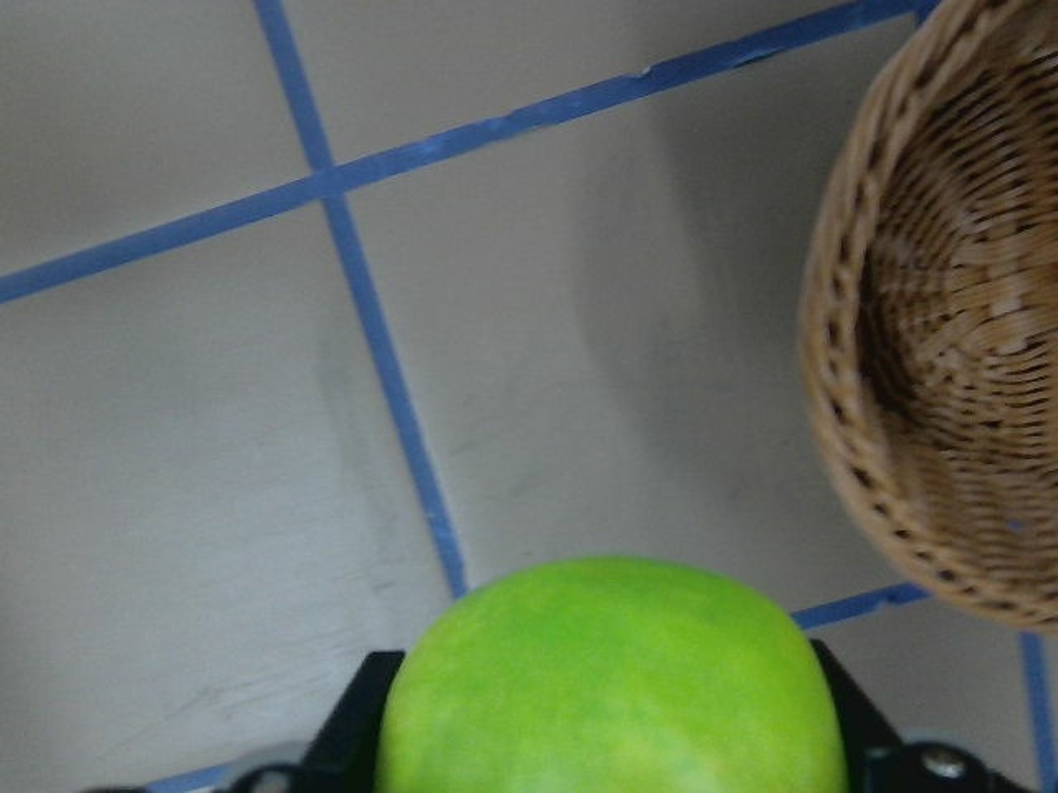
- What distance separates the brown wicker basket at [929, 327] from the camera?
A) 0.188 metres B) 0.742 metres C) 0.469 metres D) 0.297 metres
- D
